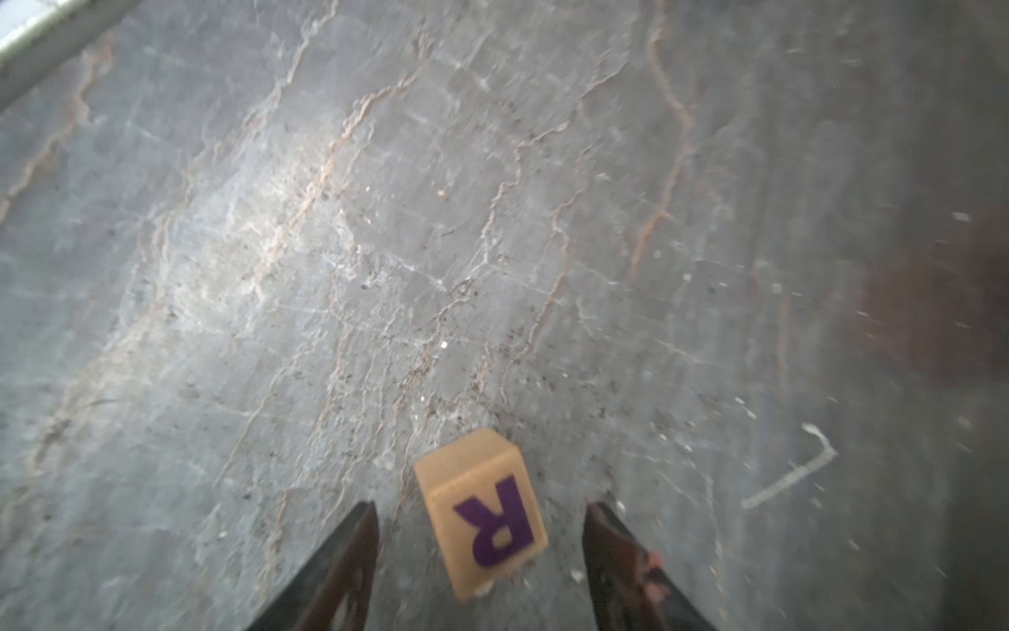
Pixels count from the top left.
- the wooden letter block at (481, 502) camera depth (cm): 10
